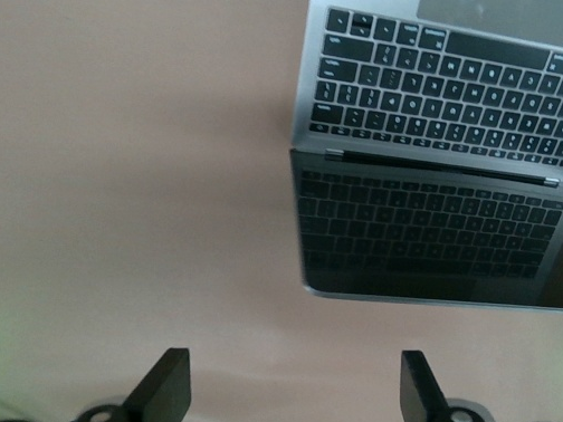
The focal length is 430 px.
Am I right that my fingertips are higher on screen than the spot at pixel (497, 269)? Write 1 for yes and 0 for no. 0
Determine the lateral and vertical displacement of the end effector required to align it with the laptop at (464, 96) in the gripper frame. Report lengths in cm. 13.3 to the right, then 13.4 up
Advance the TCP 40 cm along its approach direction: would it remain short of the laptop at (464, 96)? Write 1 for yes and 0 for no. 0
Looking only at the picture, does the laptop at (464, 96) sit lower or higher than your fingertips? higher
